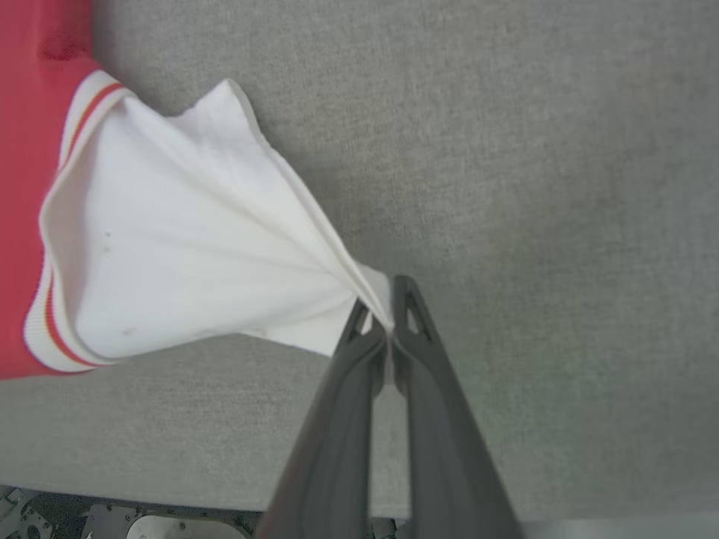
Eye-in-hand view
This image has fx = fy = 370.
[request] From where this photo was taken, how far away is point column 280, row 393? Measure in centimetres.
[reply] 15.0 cm.
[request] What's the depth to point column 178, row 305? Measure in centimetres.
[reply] 12.8 cm.
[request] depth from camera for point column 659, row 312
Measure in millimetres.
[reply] 115 mm.
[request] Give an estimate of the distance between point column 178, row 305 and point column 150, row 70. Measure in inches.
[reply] 3.8 in.
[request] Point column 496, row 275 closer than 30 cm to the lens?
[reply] Yes.
